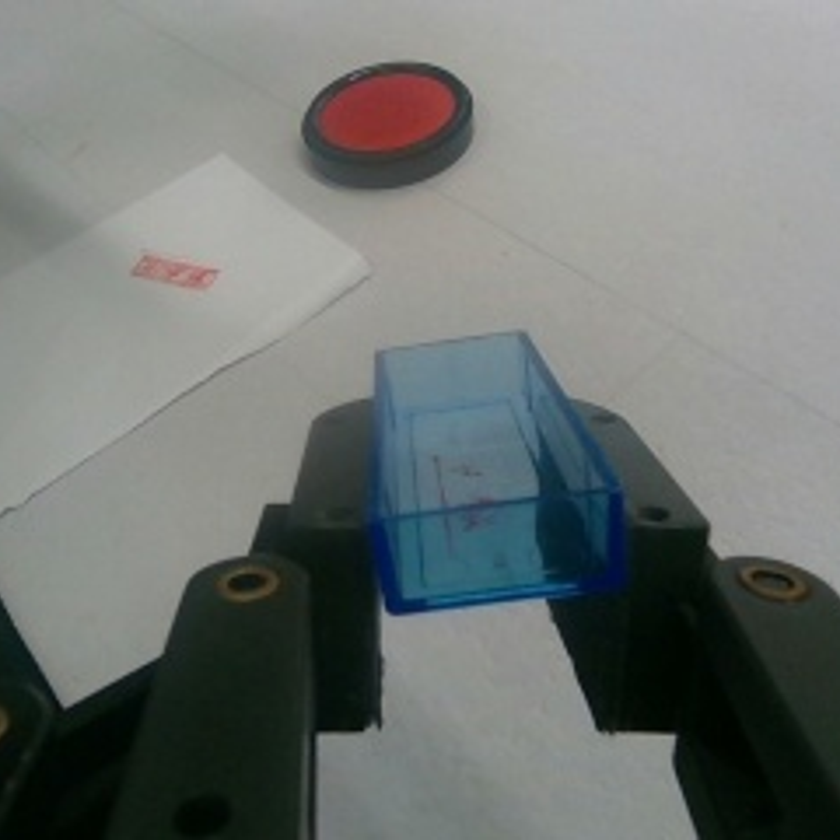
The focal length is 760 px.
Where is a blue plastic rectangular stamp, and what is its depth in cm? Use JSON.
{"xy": [460, 505], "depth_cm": 7.7}
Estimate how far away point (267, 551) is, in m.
0.079
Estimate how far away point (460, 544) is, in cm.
7.6
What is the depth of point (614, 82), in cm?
31.3
